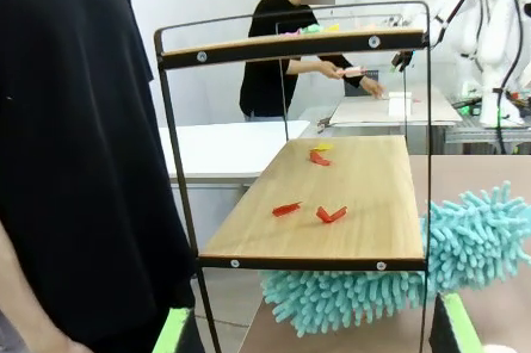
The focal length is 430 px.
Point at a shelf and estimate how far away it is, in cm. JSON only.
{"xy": [318, 193], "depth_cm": 48.9}
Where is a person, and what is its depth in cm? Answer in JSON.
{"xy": [32, 104], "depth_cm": 42.3}
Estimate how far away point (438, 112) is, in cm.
190.2
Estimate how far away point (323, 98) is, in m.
3.502
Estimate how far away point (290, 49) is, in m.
0.300
